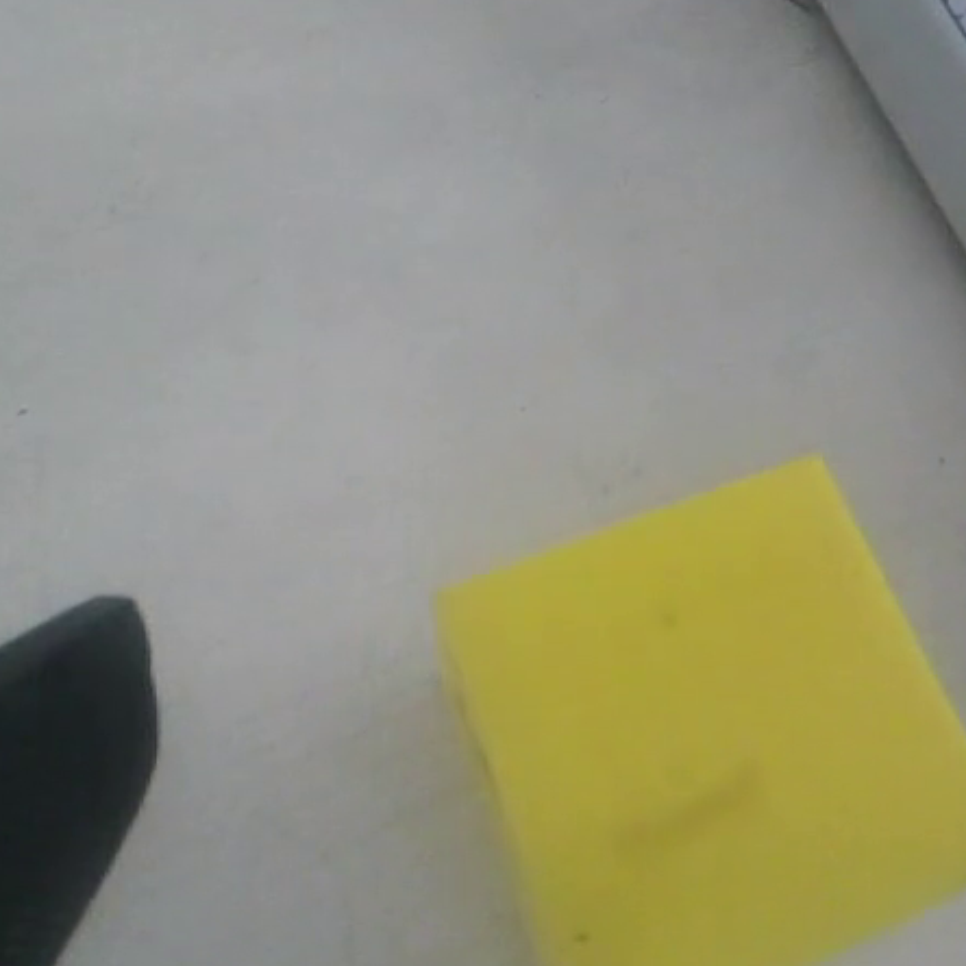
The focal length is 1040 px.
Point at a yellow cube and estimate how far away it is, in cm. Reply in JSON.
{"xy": [738, 779], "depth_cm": 13.5}
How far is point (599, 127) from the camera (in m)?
0.25
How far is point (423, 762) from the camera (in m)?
0.19
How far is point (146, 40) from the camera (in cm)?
24.7
